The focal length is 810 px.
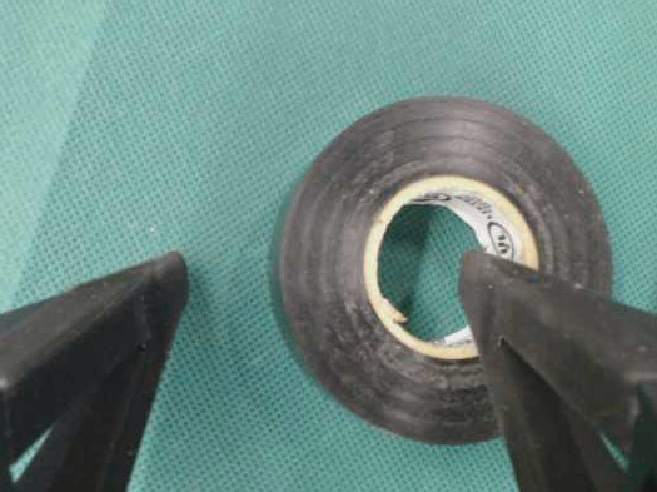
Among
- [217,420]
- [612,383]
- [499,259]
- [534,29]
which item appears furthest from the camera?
[534,29]

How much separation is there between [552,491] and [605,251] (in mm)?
71

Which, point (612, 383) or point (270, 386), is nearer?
point (612, 383)

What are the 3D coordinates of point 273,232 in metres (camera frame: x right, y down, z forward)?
(-0.012, -0.003, 0.173)

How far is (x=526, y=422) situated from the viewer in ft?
0.410

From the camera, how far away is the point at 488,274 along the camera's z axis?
0.138 m

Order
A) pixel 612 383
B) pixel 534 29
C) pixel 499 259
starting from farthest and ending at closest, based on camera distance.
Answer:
pixel 534 29, pixel 499 259, pixel 612 383

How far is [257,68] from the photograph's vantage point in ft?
0.584

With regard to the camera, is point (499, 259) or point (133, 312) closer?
point (133, 312)

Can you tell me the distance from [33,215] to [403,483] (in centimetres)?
9.7

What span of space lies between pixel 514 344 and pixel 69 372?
0.065 metres

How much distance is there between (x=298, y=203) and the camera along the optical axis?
15.8 cm

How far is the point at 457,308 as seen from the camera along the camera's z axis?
0.183 metres

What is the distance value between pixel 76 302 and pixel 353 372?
0.058 meters

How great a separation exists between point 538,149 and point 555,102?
26 mm

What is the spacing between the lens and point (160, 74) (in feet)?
0.569

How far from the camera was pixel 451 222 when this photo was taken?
0.604 ft

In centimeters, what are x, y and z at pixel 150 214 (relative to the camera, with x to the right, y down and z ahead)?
(-3.7, -0.7, 17.0)

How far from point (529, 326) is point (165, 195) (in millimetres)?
86

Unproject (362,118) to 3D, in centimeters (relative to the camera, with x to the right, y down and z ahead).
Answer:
(0.7, -2.5, 16.2)

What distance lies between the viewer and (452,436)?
160 mm

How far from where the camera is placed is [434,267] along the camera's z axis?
182 mm

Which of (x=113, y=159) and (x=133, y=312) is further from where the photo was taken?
(x=113, y=159)
